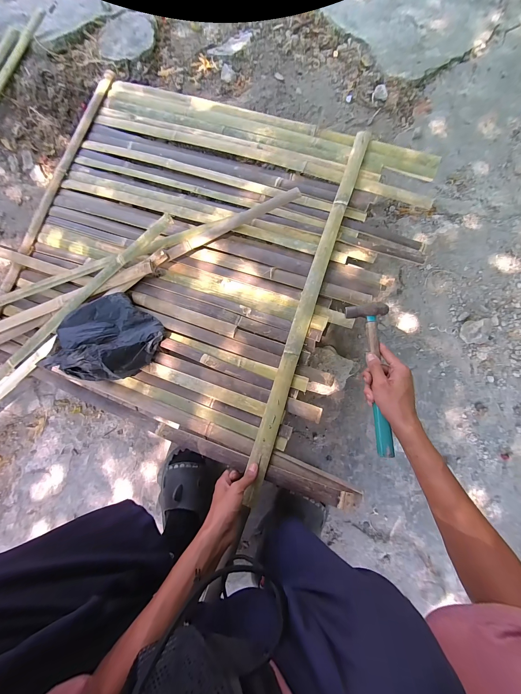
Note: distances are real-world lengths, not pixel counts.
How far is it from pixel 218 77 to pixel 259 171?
46.8 cm

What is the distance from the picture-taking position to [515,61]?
2.768ft

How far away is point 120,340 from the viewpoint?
1.957 ft

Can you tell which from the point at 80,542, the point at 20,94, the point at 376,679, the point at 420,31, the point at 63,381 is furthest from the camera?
the point at 420,31

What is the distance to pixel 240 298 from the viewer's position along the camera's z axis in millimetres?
598

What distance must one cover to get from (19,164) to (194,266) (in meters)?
0.700

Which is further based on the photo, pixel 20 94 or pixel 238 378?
pixel 20 94

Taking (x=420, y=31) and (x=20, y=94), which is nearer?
(x=20, y=94)

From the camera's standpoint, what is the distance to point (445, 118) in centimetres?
80.3

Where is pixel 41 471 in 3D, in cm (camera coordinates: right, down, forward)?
(-60.5, 34.5, 69.2)

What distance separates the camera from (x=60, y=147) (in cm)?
79.5

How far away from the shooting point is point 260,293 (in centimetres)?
59.7

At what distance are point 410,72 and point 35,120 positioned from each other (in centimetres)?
119.5

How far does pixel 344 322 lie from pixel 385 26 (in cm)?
111.5

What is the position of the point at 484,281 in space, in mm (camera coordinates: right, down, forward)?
(602, -176, 673)

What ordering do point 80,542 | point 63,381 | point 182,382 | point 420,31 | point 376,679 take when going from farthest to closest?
point 420,31
point 63,381
point 182,382
point 80,542
point 376,679

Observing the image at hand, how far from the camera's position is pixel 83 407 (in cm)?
71.0

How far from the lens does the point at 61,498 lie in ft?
2.219

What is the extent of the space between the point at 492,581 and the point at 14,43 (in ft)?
5.522

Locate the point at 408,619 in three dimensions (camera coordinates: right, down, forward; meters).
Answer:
(0.137, 0.253, 0.232)

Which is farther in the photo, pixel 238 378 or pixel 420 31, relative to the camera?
pixel 420 31

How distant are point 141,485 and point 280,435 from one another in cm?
42.0

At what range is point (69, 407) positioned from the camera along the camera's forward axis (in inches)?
28.02
